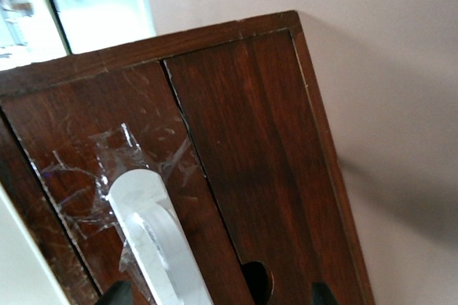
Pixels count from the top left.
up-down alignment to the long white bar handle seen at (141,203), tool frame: 0.033 m up.
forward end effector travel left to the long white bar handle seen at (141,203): 0.015 m.
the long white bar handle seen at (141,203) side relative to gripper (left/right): Left.
